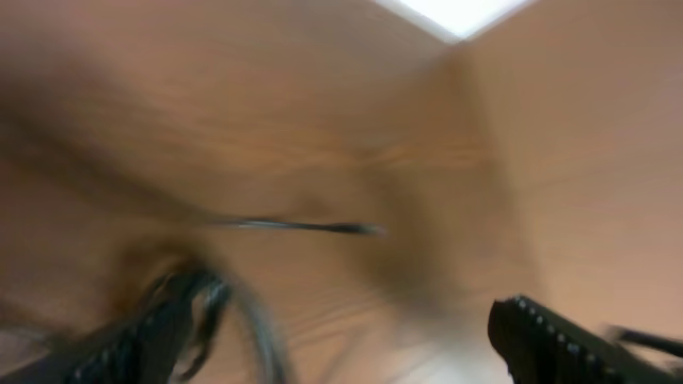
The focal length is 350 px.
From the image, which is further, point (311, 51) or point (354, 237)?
point (311, 51)

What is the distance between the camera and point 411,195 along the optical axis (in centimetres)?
53.4

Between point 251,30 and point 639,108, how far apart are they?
0.745 m

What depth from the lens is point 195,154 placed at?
0.301 metres

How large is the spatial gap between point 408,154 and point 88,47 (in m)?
0.429

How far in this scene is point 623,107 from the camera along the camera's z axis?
69.2cm

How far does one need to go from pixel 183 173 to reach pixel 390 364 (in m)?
0.297

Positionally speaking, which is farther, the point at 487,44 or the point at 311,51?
the point at 487,44

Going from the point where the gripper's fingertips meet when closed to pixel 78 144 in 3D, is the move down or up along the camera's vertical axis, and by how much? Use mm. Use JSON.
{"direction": "up", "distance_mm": 67}

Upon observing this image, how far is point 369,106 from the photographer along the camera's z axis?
0.529 m

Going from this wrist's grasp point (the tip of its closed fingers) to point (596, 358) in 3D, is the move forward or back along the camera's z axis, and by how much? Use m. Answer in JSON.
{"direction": "back", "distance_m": 0.031}

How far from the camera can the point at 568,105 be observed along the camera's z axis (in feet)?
2.474

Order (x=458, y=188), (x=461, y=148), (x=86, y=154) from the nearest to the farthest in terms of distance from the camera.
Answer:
(x=86, y=154), (x=458, y=188), (x=461, y=148)

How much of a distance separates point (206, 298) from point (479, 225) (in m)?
0.555

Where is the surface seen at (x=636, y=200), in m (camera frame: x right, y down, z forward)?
(0.585, 0.015, 0.686)

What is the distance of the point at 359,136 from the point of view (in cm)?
48.5

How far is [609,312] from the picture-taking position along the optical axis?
724 millimetres

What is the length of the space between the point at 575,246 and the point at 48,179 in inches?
35.12

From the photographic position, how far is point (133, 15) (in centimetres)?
30.1

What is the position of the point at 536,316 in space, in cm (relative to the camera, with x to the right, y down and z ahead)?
(4.7, 3.0, 8.3)

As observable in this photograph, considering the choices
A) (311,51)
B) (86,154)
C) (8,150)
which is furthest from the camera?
(311,51)

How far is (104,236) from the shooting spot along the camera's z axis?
0.770 ft

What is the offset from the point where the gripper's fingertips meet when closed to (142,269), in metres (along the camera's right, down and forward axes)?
(-0.142, 0.021, 0.149)

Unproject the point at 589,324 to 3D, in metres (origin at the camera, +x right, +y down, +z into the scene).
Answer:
(0.536, 0.289, 0.749)

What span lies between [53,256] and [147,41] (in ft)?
0.641

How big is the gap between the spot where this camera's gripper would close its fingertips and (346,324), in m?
0.285

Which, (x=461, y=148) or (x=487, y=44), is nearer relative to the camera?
(x=461, y=148)
